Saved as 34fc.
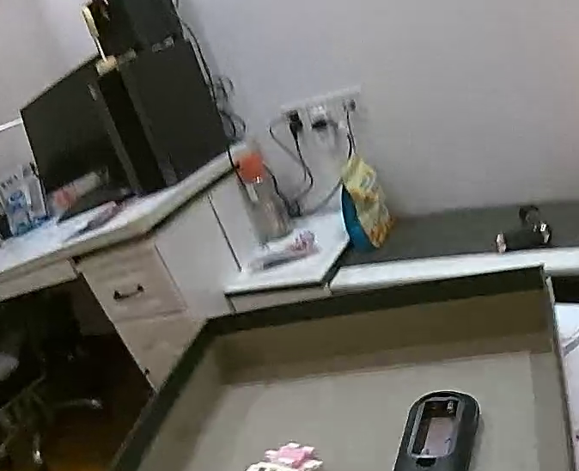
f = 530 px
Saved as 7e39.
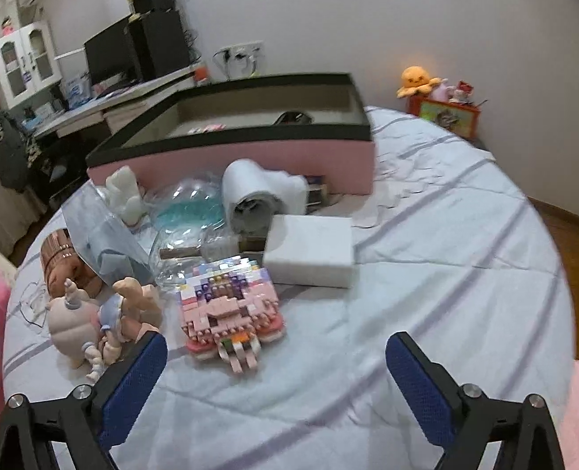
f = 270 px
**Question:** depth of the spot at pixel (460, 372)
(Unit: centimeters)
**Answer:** Approximately 10 centimetres

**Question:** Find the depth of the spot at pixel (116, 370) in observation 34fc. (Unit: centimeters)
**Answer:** Approximately 221 centimetres

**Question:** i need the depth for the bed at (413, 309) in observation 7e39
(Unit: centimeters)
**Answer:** Approximately 13 centimetres

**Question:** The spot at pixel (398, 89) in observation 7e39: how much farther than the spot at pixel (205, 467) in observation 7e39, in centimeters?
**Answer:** Approximately 108 centimetres

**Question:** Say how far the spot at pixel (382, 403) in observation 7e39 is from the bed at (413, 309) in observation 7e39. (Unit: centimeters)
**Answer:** Approximately 5 centimetres

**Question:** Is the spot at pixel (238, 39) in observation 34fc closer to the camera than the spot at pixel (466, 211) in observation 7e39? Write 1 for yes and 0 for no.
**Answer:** 0

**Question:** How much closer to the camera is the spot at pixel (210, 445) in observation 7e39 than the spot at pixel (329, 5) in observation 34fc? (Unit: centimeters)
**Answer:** 125 centimetres

